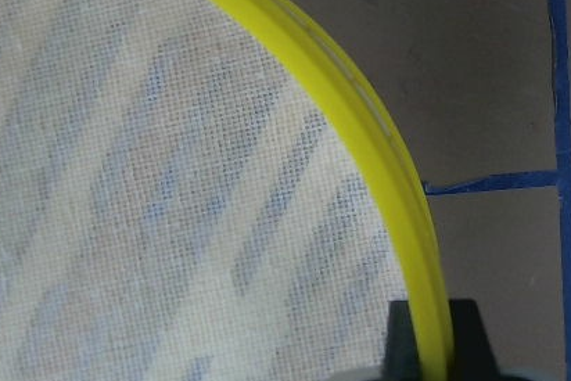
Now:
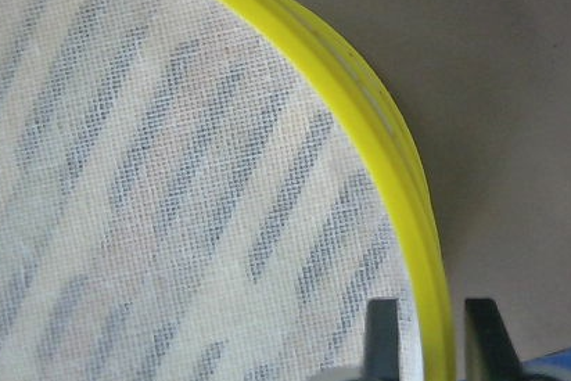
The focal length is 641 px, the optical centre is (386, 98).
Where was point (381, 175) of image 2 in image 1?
moved
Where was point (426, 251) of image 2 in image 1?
moved
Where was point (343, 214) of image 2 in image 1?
moved
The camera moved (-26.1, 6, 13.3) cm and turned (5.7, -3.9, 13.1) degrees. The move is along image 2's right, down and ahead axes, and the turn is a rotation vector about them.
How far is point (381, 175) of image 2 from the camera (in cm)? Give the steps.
Match in image 1: it moved, so can't triangulate
Depth ≈ 12.8 cm
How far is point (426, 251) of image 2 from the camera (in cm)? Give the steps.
Match in image 1: it moved, so can't triangulate
Depth ≈ 12.9 cm
